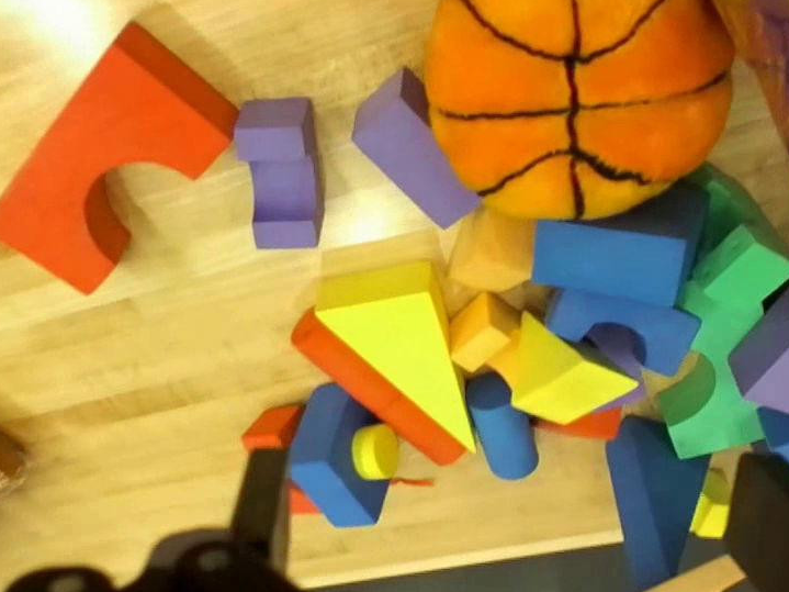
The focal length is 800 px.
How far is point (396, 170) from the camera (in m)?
0.43
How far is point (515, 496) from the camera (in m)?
0.67
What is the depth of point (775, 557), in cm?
14.3
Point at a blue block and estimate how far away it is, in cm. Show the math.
Pixel: (653, 491)
Edge pixels: (616, 507), (700, 492)
Apparent size = √((700 - 616)² + (507 - 492)²) = 85 px
Physical size ≈ 5.6 cm
Depth = focal length · physical size / apparent size = 800 · 5.6 / 85 = 52.7 cm
